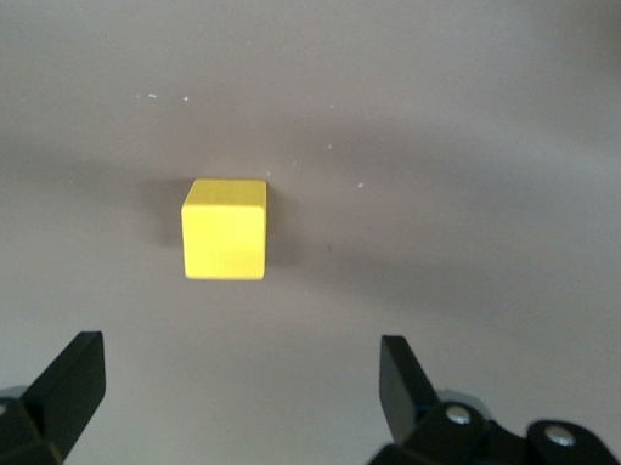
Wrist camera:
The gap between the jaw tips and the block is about 12.4 cm.
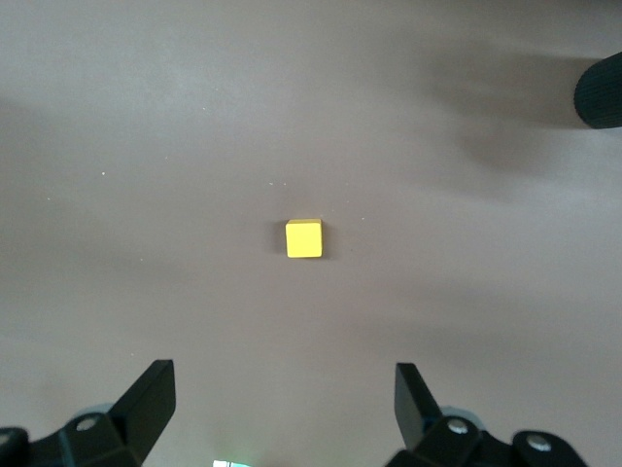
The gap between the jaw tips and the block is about 38.3 cm.
